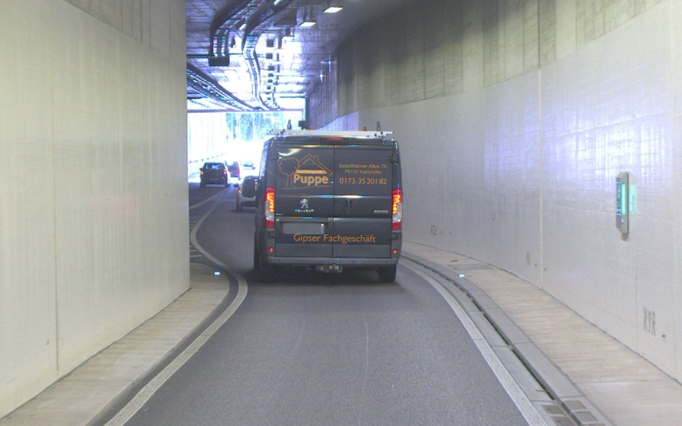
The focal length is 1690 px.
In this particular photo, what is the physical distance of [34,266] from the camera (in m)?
12.0

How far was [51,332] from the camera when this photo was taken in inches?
498

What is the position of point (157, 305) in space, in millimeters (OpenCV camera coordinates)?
(-1995, 997, 18407)

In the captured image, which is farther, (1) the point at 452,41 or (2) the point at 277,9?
(2) the point at 277,9

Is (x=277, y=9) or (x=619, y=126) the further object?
(x=277, y=9)

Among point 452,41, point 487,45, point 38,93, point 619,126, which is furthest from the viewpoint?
point 452,41

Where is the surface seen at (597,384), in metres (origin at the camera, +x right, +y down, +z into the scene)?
(2.04, 1.36, 13.37)

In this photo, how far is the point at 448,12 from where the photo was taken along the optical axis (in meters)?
34.0

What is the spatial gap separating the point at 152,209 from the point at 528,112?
9.26 metres

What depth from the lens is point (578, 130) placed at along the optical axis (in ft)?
67.1

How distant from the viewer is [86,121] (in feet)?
46.4

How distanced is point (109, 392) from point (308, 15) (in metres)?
27.6

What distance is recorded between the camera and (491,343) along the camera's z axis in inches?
666

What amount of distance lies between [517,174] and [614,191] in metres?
9.66

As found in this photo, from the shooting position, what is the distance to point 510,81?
27911 mm

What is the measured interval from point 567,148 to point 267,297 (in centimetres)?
445

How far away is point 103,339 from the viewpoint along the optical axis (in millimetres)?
14895

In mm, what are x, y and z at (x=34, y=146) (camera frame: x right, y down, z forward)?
(-2179, -471, 12078)

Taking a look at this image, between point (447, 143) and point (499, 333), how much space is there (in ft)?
54.5

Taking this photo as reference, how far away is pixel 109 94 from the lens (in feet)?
50.5

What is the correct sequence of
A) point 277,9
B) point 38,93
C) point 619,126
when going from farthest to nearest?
1. point 277,9
2. point 619,126
3. point 38,93

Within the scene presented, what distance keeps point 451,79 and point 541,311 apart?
14317 mm

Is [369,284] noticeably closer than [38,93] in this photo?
No
